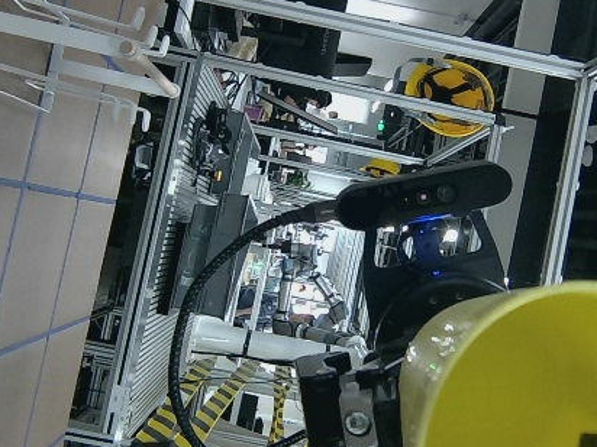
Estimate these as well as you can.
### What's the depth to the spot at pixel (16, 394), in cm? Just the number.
106.8

